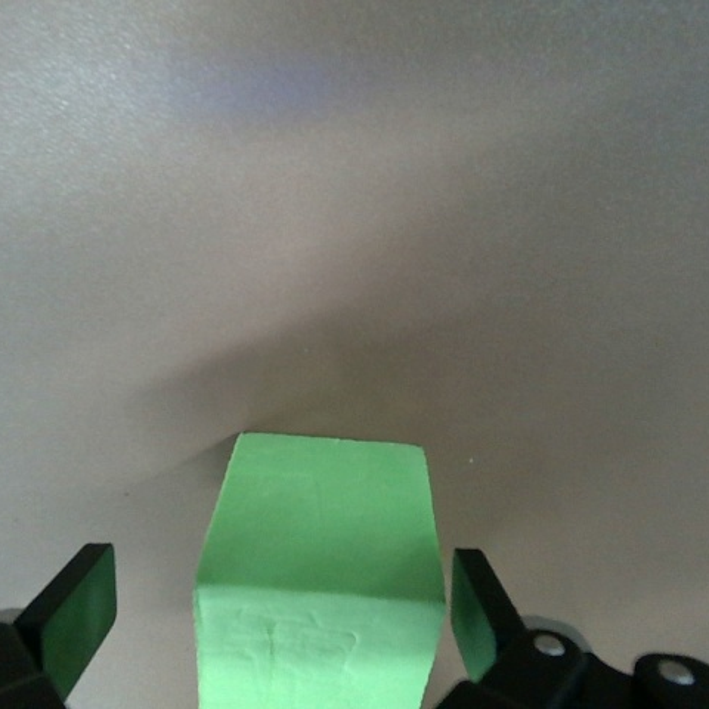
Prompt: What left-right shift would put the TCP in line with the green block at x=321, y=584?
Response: Around 11 mm right.

